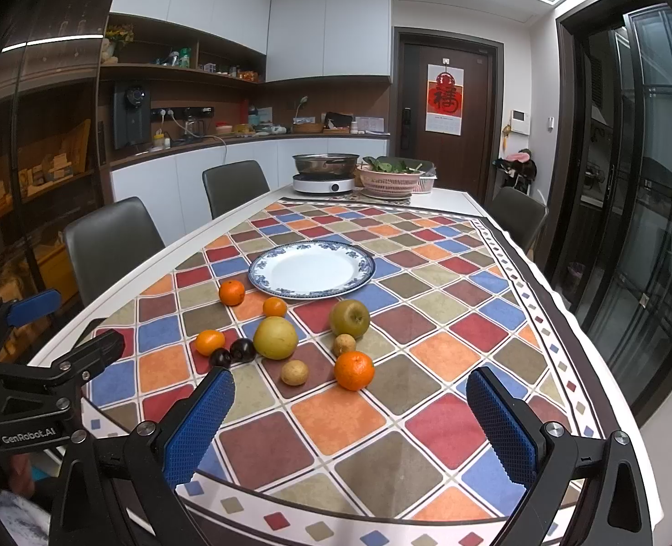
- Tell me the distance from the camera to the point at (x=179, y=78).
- 128.1 cm.
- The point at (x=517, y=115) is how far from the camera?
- 176.0 cm.
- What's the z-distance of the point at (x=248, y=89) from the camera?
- 203.2 cm.
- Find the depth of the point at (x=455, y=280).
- 46.4 cm.
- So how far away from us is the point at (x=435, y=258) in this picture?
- 54.9 cm.
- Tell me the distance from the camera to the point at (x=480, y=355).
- 30.0 cm.
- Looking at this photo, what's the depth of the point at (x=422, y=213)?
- 84.8 cm.
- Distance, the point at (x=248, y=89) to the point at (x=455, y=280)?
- 248.6 cm.
